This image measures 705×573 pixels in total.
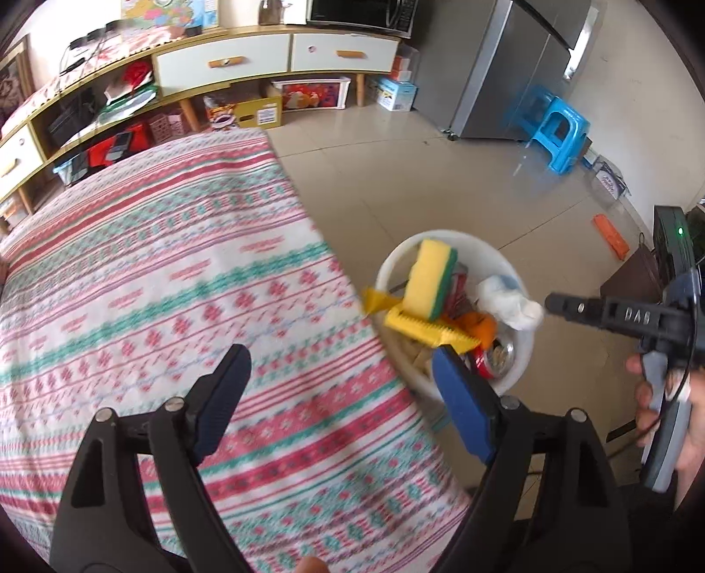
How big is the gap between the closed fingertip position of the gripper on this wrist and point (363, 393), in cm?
7.2

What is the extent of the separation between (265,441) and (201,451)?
108mm

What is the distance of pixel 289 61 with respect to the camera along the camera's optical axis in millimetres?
741

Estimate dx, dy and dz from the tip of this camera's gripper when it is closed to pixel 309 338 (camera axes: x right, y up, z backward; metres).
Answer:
(-0.023, -0.010, -0.065)

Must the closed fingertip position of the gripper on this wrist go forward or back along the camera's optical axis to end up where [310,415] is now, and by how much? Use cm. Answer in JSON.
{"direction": "forward", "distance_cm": 3.4}

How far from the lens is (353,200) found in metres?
0.734

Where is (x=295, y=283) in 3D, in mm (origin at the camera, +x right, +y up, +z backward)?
(-37, -5, -219)

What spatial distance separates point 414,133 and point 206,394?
3.983ft

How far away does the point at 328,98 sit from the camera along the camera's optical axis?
3.247ft

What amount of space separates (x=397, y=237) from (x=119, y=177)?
617 millimetres

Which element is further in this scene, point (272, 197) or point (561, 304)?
point (272, 197)

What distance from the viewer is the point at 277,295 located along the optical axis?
20.9 centimetres

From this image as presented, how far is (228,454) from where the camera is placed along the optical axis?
0.456ft

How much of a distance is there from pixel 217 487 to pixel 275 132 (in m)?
1.023

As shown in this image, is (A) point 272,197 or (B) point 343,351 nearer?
(B) point 343,351

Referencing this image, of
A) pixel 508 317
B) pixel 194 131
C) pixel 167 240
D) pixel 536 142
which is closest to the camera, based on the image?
pixel 167 240

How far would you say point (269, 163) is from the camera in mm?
299

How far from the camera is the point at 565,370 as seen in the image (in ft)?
1.798

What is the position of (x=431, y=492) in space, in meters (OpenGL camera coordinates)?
(0.065, -0.155, -0.142)

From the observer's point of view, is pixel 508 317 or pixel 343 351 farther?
pixel 508 317

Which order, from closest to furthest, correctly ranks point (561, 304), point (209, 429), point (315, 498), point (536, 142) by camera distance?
point (209, 429), point (315, 498), point (561, 304), point (536, 142)

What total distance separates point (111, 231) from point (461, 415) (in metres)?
0.334

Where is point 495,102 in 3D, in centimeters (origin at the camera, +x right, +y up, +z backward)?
(69.7, 78.7, -88.7)

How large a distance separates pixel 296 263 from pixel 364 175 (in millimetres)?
660

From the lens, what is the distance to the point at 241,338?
0.184 m

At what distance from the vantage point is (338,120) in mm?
985

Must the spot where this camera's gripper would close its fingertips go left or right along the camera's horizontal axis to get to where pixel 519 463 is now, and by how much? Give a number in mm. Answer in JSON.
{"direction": "right", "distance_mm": 44}
